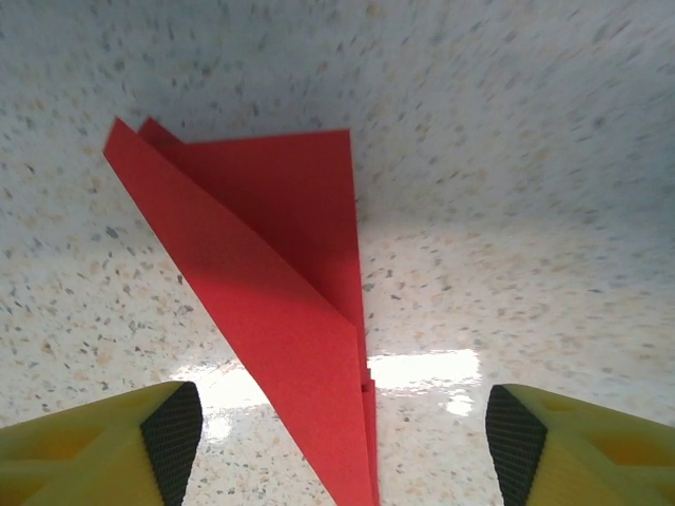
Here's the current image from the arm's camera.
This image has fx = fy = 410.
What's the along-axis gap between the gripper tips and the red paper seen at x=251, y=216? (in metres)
I'd say 0.067 metres.
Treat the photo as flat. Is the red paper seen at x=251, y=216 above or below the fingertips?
The red paper seen at x=251, y=216 appears above the fingertips in the photo.
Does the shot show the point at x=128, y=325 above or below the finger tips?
In the shot, the point at x=128, y=325 is above the finger tips.
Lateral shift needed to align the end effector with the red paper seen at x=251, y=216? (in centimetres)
Roughly 3.3 centimetres left for the red paper seen at x=251, y=216.
